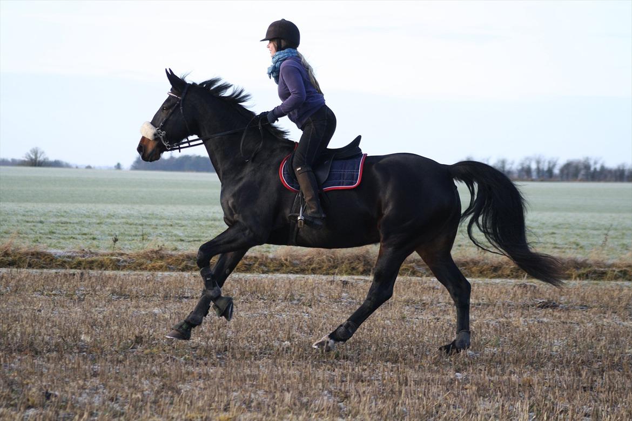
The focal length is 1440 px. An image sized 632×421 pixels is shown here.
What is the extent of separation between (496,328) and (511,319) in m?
1.66

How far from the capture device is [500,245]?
1462 centimetres

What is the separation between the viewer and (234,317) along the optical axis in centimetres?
1666

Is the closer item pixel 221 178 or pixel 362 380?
pixel 362 380

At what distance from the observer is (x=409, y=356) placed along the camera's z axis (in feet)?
43.4

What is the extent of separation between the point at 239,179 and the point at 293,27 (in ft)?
5.20

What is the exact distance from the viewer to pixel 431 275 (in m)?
26.2

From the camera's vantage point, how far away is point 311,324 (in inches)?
628

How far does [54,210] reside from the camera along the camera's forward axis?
60.5 metres

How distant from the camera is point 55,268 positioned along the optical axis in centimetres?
2461

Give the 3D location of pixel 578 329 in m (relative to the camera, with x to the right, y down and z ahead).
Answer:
(3.04, 1.38, 16.64)

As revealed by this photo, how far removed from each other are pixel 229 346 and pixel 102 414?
4.31 meters

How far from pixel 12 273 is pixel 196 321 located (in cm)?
817

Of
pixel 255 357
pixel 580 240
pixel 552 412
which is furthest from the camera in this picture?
pixel 580 240

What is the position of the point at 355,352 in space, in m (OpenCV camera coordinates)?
(0.37, 1.34, 13.59)

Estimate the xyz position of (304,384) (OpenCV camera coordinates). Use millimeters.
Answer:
(-89, 1331, 10984)

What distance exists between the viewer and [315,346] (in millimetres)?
13523

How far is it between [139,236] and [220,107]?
83.1 feet

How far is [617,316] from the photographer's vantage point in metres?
18.7

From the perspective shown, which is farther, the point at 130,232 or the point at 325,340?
the point at 130,232

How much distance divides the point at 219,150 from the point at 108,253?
1297 centimetres

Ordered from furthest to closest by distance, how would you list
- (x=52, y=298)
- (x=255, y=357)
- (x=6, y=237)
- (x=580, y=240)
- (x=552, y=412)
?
(x=580, y=240)
(x=6, y=237)
(x=52, y=298)
(x=255, y=357)
(x=552, y=412)

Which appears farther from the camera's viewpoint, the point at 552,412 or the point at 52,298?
the point at 52,298
